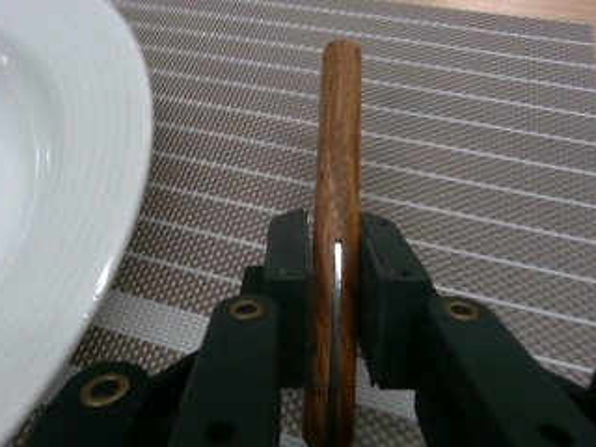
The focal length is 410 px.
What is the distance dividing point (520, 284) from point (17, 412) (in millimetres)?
120

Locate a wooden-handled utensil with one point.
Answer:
(338, 187)

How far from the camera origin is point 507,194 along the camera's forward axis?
0.125 m

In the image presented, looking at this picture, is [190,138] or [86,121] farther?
[190,138]

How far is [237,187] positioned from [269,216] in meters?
0.015

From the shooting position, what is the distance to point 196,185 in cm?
13.2

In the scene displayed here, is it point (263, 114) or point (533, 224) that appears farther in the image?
point (263, 114)

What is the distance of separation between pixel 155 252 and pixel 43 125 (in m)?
0.054

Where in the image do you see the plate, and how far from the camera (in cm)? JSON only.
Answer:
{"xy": [2, 159], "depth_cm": 13.3}

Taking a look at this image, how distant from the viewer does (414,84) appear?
0.148 m

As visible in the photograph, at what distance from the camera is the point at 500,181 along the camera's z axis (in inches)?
5.01

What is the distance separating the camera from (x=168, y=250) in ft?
0.399

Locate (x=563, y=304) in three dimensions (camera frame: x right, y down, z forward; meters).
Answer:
(0.071, 0.022, 0.109)

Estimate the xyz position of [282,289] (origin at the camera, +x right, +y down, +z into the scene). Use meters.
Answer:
(-0.003, 0.012, 0.074)

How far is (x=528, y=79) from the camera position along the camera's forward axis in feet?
0.480

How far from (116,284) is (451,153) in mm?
112

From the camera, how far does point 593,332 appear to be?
0.105 m

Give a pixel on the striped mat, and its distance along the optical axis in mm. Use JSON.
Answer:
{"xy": [496, 159], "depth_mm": 131}

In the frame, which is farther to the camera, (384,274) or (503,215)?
(503,215)

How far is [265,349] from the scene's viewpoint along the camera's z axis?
0.060 meters
